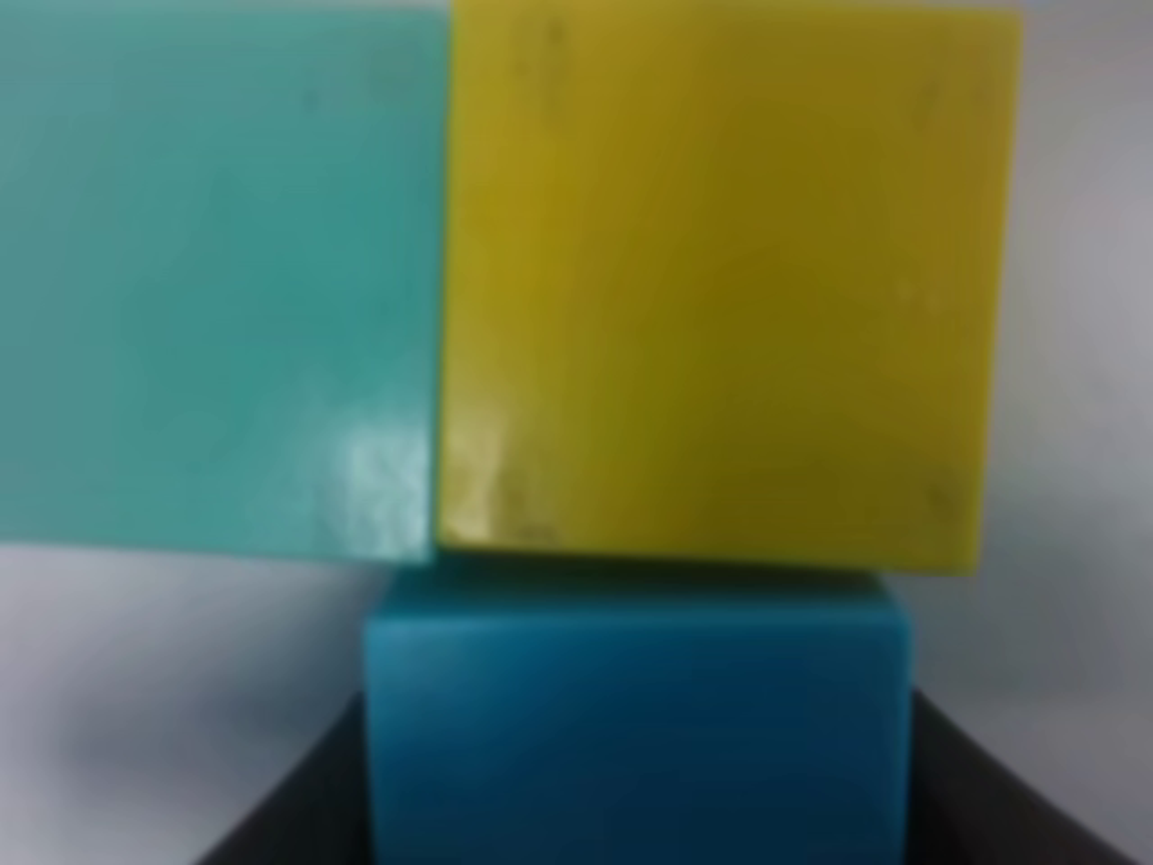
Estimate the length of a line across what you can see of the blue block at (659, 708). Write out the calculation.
Physical size ≈ 4.0 cm
Edge pixels: (366, 708), (910, 708)
Size in pixels = 910 − 366 = 544 px
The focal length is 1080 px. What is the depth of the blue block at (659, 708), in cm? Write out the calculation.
Depth = focal length × physical size / size in pixels = 1080 × 4.0 / 544 = 7.9 cm
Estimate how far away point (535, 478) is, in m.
0.073
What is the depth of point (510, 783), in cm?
8.2
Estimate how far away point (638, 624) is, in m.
0.080
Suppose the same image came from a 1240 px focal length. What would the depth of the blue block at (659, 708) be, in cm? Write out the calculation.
Depth = focal length × physical size / size in pixels = 1240 × 4.0 / 544 = 9.1 cm
